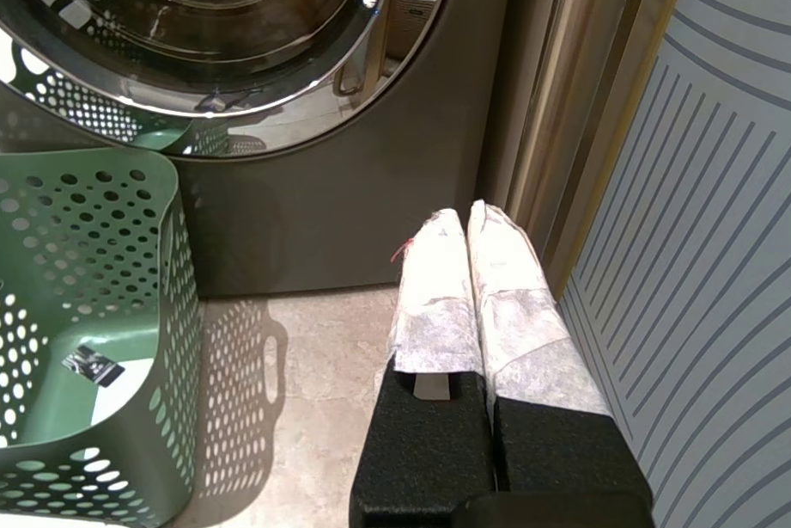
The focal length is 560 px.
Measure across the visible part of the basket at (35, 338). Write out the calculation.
True span ≈ 39.2 cm
Endpoints: (35, 153), (35, 514)
Span in the image = 514 − 153 = 361 px
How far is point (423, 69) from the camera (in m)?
0.64
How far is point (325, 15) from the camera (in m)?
0.58
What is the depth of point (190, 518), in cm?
66.2
